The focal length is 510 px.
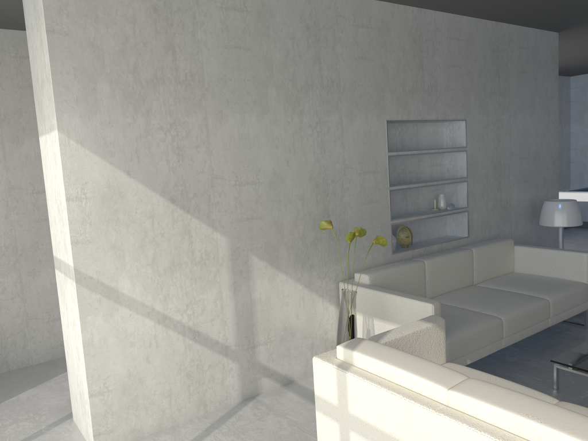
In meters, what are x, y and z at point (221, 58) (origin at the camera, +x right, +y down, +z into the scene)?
(-0.41, -0.92, 2.89)

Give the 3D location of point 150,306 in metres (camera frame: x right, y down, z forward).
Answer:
(-0.77, 0.46, 2.73)

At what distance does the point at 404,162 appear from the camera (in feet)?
13.5

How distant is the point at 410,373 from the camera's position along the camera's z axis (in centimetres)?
182

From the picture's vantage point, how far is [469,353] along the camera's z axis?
3.01 metres

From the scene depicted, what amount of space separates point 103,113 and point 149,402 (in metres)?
1.55

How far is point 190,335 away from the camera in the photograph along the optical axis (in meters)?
2.88

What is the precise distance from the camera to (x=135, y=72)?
8.57ft

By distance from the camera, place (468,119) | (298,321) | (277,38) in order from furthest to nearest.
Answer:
(468,119) → (298,321) → (277,38)

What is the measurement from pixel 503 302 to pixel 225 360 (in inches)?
74.6

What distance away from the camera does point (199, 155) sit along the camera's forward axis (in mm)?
2845

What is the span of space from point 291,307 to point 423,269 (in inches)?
40.7

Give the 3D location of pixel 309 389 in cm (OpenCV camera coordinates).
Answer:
(10, 106, 320)

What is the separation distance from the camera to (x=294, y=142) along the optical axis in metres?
3.22

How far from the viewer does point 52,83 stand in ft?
7.84

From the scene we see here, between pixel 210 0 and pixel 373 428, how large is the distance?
7.64 feet

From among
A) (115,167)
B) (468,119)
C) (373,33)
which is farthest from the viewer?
(468,119)

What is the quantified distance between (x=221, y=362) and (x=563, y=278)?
2771mm

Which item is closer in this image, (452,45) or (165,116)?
(165,116)

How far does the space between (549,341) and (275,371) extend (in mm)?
2038

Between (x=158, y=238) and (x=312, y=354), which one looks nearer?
(x=158, y=238)

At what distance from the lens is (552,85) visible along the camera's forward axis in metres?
4.96

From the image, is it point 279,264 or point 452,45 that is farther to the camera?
point 452,45
